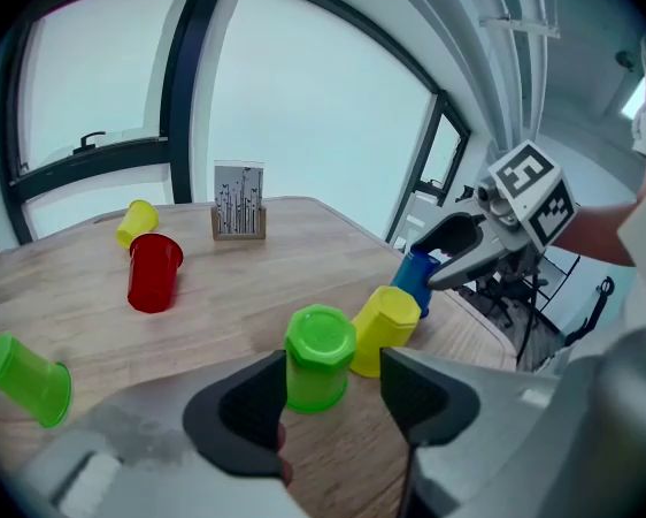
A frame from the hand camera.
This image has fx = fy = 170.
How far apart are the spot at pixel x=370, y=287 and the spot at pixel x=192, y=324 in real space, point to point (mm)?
About 256 mm
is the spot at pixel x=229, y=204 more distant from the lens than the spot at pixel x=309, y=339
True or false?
True
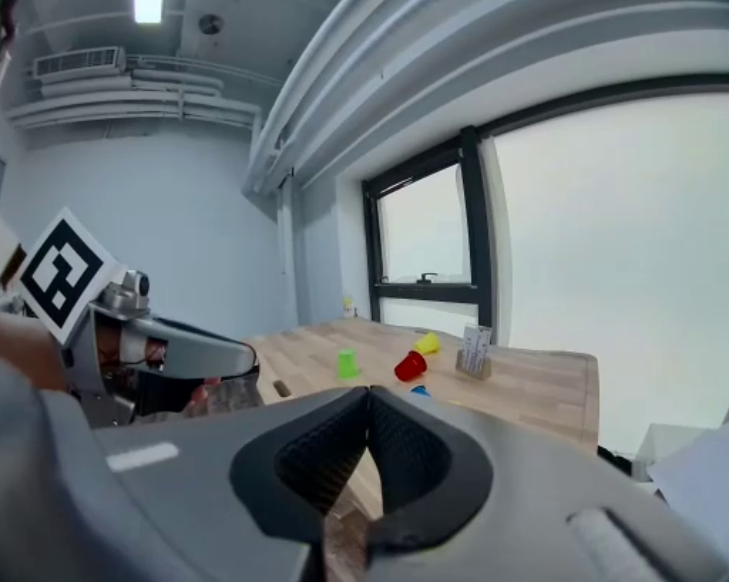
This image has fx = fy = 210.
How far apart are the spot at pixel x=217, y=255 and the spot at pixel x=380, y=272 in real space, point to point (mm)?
About 1645 mm
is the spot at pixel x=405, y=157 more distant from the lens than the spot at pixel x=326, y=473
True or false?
True
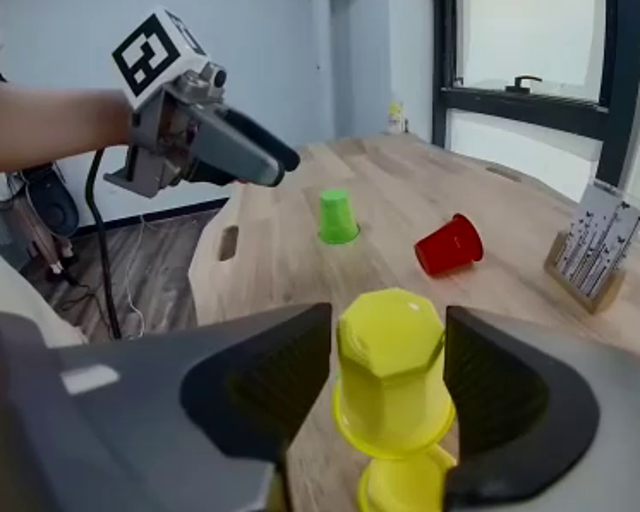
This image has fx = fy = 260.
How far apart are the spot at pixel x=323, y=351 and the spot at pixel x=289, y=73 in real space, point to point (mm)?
About 2201 mm
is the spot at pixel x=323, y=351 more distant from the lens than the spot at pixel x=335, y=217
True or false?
False
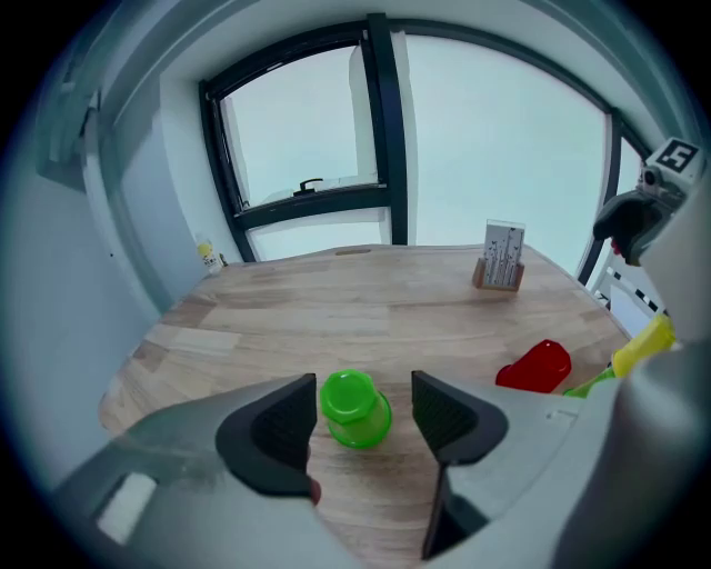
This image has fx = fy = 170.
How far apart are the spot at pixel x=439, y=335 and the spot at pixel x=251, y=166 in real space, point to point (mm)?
About 1138 mm
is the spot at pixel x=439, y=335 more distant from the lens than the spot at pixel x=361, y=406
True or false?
True
